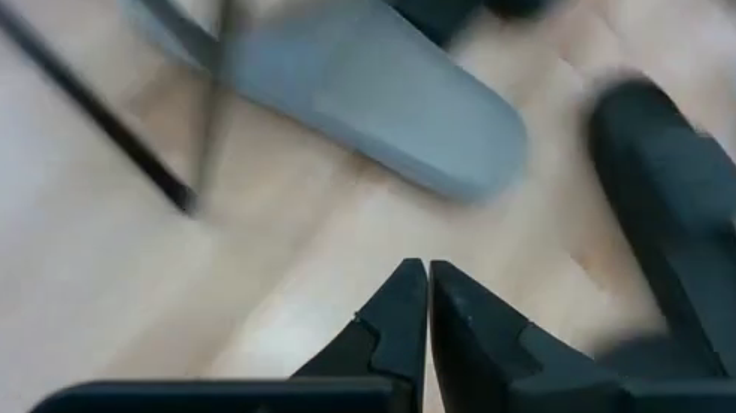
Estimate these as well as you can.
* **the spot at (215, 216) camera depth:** 26 centimetres
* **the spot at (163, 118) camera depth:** 26 centimetres
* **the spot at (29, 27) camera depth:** 25 centimetres
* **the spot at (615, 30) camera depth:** 47 centimetres
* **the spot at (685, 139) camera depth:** 35 centimetres
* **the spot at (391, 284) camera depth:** 9 centimetres
